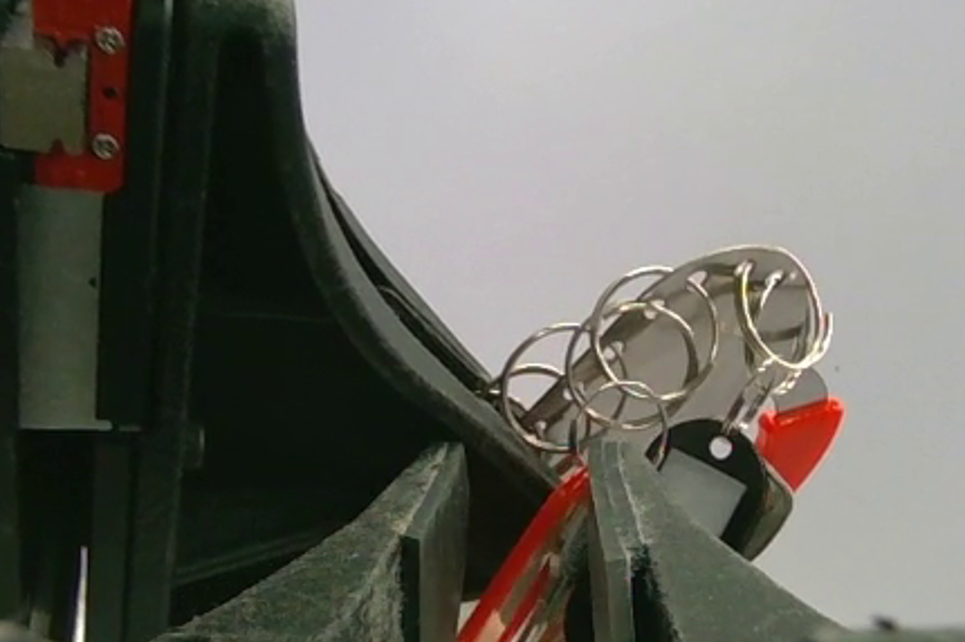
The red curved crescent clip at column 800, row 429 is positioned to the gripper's right.
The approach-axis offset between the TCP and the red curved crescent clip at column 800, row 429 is 3.3 centimetres.
